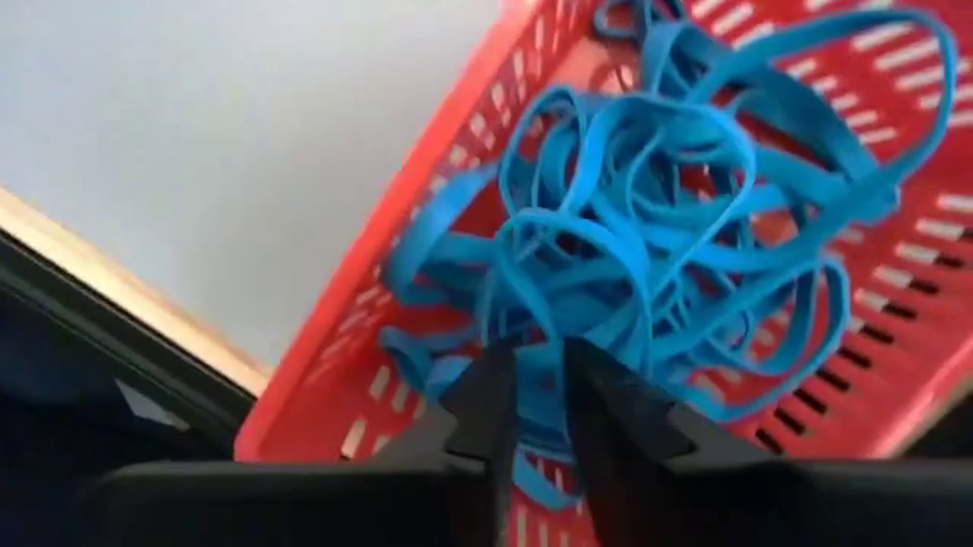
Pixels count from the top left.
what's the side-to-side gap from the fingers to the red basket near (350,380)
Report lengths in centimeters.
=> left by 4.8
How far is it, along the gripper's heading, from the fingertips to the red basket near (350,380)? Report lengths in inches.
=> 0.6
